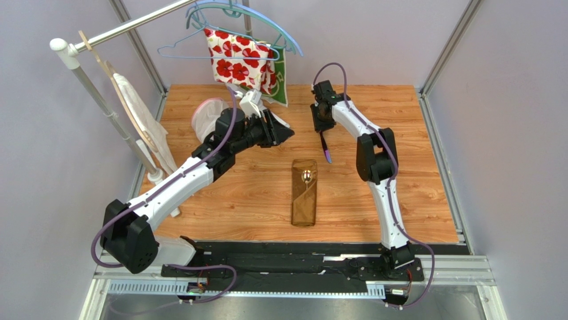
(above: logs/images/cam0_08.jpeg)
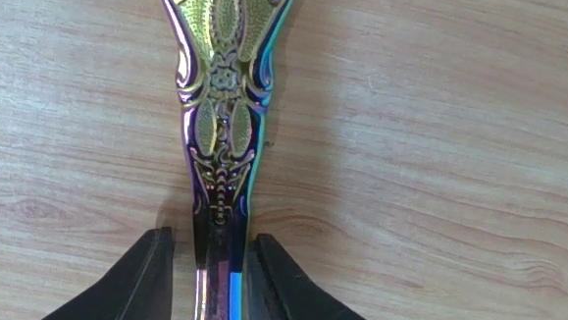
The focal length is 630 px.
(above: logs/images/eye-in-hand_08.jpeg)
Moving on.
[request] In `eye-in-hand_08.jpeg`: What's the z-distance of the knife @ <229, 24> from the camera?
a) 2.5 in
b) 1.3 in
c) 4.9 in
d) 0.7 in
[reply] c) 4.9 in
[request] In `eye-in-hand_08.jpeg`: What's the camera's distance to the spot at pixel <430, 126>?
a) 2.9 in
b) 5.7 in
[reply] b) 5.7 in
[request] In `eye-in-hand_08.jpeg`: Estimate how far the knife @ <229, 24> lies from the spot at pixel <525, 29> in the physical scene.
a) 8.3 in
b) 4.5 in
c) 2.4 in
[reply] c) 2.4 in
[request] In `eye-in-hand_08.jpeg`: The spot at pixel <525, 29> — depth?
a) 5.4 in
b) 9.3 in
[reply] a) 5.4 in
